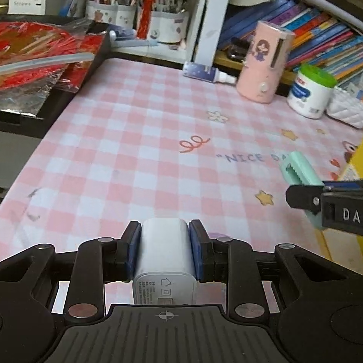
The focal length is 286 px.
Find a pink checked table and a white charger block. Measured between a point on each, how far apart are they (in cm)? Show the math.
Pink checked table: pixel (128, 140), depth ≈ 39.2 cm
White charger block: pixel (166, 258), depth ≈ 10.8 cm
Difference across the image ≈ 8.4 cm
Depth difference = 39.2 - 10.8 = 28.4 cm
Distance = √(difference across the image² + depth difference²) = √(8.4² + 28.4²) = 29.6 cm
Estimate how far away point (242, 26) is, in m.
0.638
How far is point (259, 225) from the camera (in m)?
0.313
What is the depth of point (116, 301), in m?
0.216
